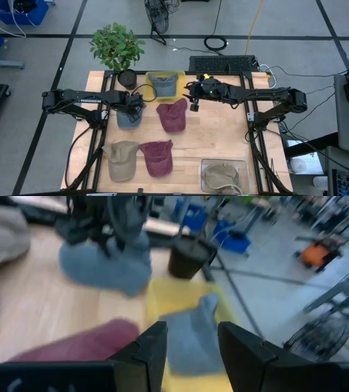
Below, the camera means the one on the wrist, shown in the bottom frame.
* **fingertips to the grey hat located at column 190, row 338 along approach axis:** 19.2cm
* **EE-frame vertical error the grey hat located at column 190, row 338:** 14.0cm down
